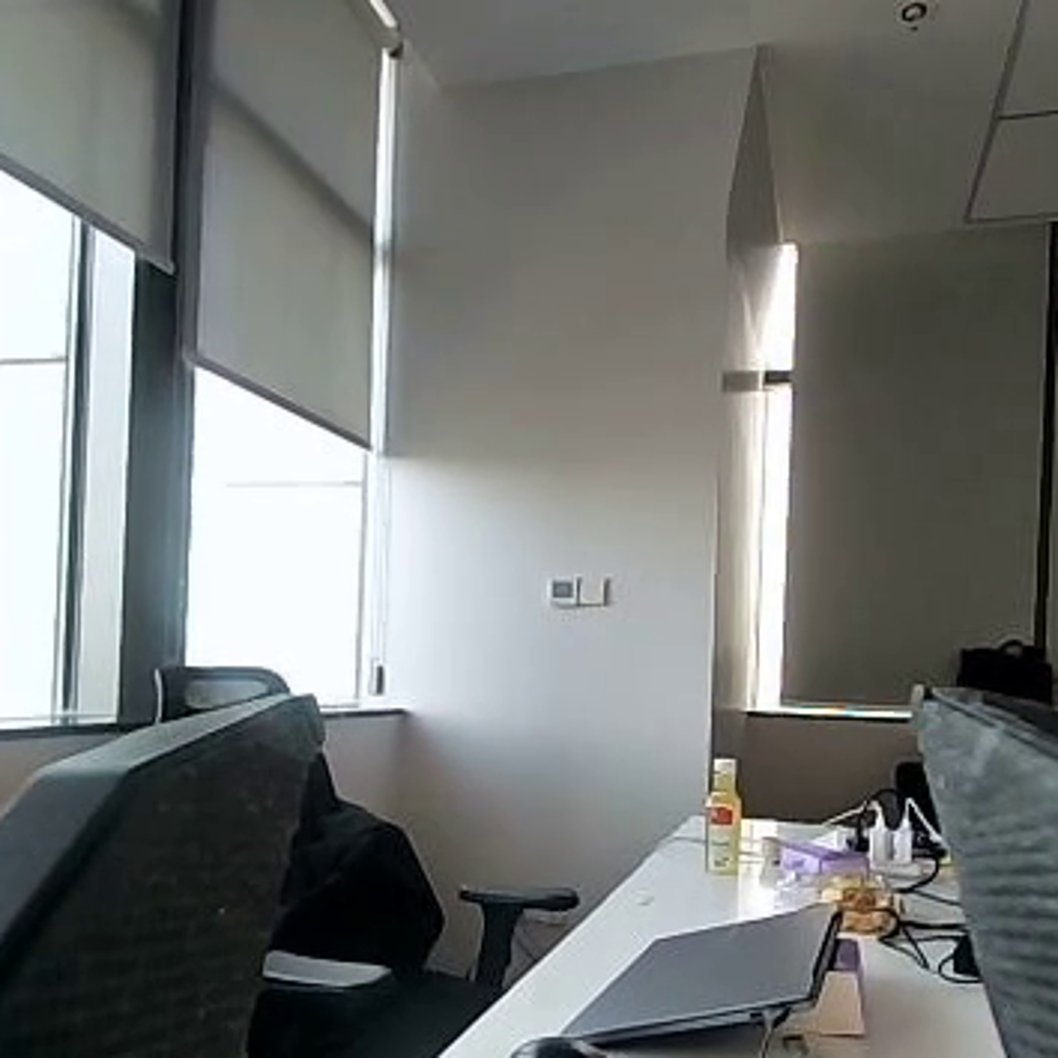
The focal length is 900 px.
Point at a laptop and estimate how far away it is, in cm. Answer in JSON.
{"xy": [742, 972], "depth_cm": 85.3}
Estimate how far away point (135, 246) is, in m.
1.644
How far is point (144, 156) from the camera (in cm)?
167.1
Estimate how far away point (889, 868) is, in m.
1.430
